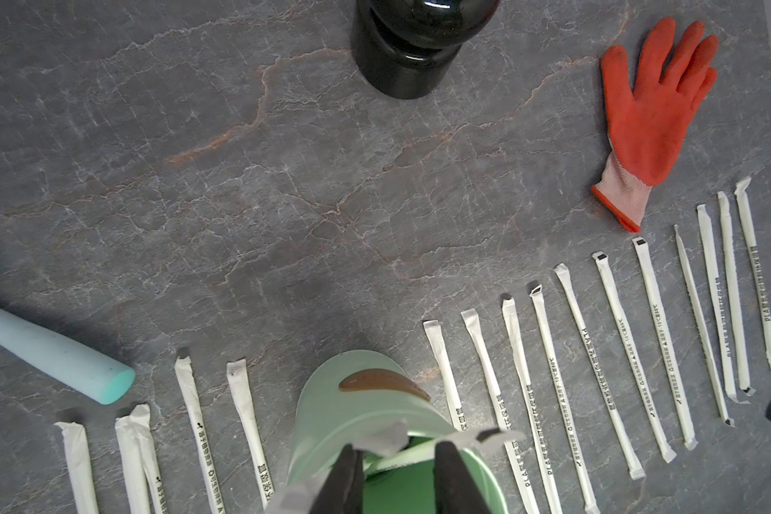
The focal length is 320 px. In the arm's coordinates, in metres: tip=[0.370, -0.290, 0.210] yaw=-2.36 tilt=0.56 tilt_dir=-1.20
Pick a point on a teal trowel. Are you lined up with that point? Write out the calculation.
Teal trowel: pixel (46, 352)
Where the gripper would land: (339, 352)
Offset right in the picture ≈ -0.194 m
Offset up in the picture ≈ 0.012 m
Picture right, in the arm's axes = (cos(yaw), sin(yaw)) = (cos(-2.36), sin(-2.36)) = (-0.710, -0.704)
Picture up, in the arm's axes = (-sin(yaw), cos(yaw)) = (0.704, -0.710)
Move = offset right × picture right + offset up × picture up = -0.194 × (-0.710, -0.704) + 0.012 × (0.704, -0.710) = (0.146, 0.128) m
Target = tip + move = (0.370, -0.290) + (0.146, 0.128) = (0.516, -0.162) m
Length of the move = √(0.146² + 0.128²) = 0.194 m
Lined up (within 0.02 m)? 0.194 ≥ 0.02, so no
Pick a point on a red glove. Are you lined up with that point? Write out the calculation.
Red glove: pixel (652, 103)
Where the gripper would land: (339, 352)
Offset right in the picture ≈ 0.330 m
Offset up in the picture ≈ 0.239 m
Picture right, in the arm's axes = (cos(yaw), sin(yaw)) = (cos(-2.36), sin(-2.36)) = (-0.710, -0.704)
Picture up, in the arm's axes = (-sin(yaw), cos(yaw)) = (0.704, -0.710)
Move = offset right × picture right + offset up × picture up = 0.330 × (-0.710, -0.704) + 0.239 × (0.704, -0.710) = (-0.066, -0.402) m
Target = tip + move = (0.370, -0.290) + (-0.066, -0.402) = (0.304, -0.692) m
Length of the move = √((-0.066)² + (-0.402)²) = 0.407 m
Lined up (within 0.02 m)? 0.407 ≥ 0.02, so no
